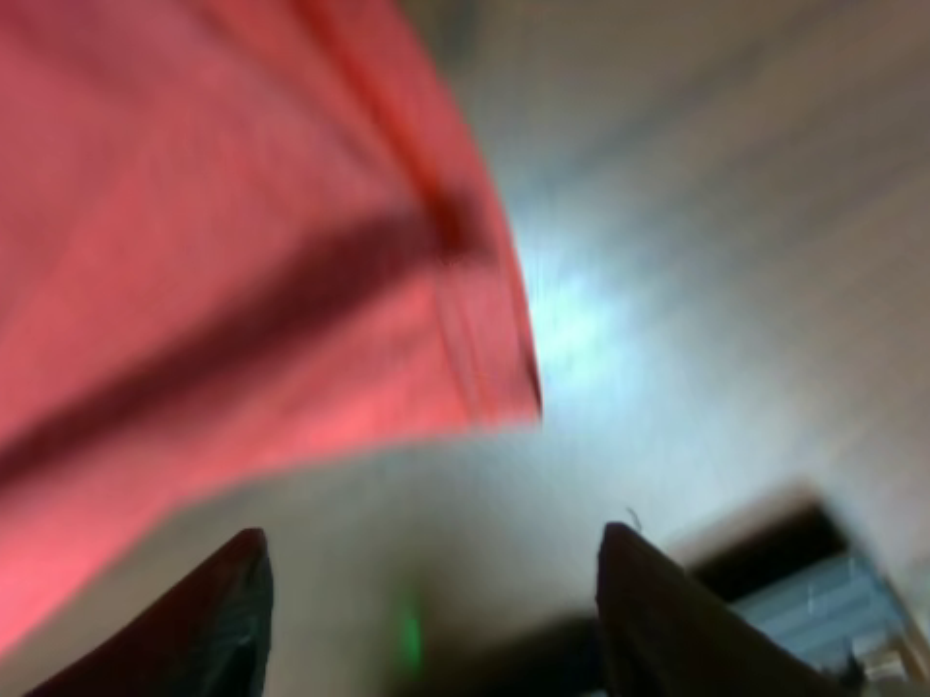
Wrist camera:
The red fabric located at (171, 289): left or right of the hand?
left
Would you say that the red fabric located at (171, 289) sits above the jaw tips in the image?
yes
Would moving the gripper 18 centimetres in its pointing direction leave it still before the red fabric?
no
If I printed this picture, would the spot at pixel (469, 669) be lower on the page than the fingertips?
yes
